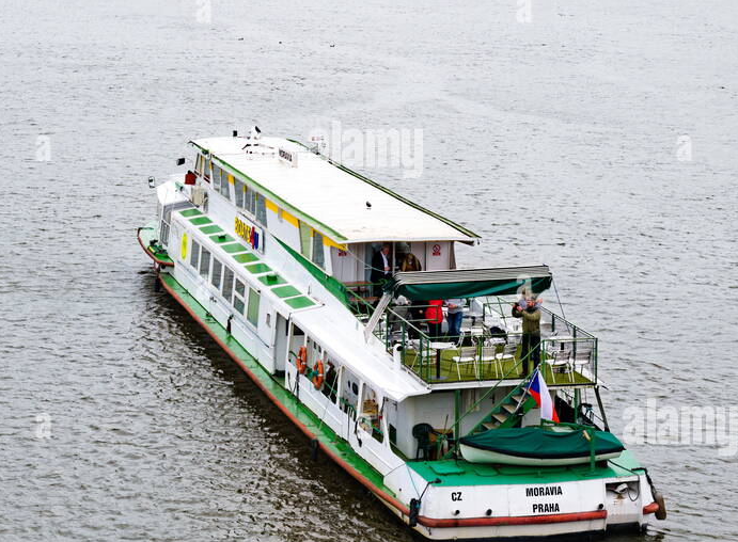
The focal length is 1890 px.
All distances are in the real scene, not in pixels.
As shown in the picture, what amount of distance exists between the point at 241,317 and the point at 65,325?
13.5ft

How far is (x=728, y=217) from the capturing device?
46282 mm

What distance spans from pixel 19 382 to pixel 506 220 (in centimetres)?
1584

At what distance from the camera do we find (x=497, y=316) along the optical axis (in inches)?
1139

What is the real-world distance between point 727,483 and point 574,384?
340 cm

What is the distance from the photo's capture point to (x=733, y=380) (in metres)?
33.2

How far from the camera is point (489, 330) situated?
27837 millimetres

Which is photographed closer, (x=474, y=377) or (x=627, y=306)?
(x=474, y=377)

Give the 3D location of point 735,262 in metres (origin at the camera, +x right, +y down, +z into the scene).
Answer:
(8.07, -0.18, 41.57)

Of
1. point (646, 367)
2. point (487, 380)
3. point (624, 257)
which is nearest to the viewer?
point (487, 380)

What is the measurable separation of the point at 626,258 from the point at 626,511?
16.1m

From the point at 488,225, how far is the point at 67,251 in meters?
9.80

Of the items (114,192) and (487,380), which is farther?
(114,192)

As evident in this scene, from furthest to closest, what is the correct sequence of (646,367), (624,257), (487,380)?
(624,257)
(646,367)
(487,380)

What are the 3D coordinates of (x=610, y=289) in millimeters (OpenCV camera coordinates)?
(4979, 384, 38958)

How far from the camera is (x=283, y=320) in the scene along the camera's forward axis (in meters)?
31.5

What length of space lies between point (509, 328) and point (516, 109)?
34.8m

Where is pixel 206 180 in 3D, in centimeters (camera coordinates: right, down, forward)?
(-329, -183, 3814)

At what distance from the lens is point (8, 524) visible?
87.6 feet

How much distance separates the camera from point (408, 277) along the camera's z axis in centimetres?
2784

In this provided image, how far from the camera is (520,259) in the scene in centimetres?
4049

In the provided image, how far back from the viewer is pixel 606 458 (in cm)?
2640
